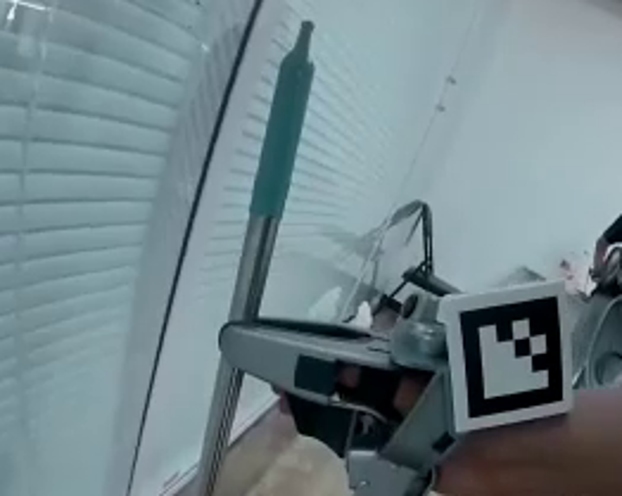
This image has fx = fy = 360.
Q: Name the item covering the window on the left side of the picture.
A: White horizontal blinds
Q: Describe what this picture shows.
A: A gripper with a square black-and-white marker is next to a metal pole with a teal grip, in front of a surface with white blinds.
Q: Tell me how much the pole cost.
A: I can't tell the pole's price from a photo.
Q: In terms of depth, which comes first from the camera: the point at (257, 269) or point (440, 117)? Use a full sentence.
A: Of the point at (257, 269) and point (440, 117), the camera is closer to the point at (257, 269).
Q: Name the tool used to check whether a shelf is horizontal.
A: A spirit level
